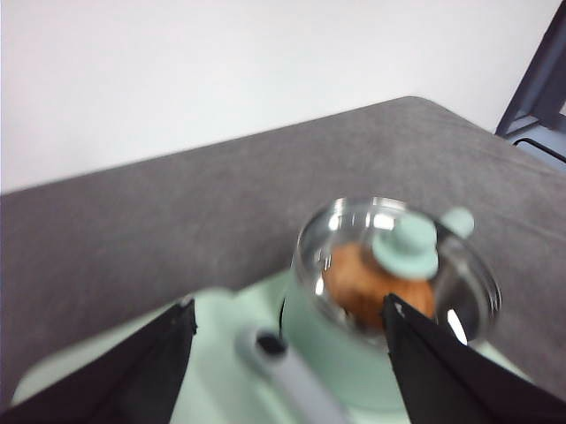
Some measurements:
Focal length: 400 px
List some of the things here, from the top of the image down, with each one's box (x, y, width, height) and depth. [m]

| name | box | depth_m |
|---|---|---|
| brown bread roll | [323, 243, 111, 86] | 0.303 |
| light green tray | [12, 271, 512, 153] | 0.272 |
| gray handled utensil | [235, 328, 115, 96] | 0.256 |

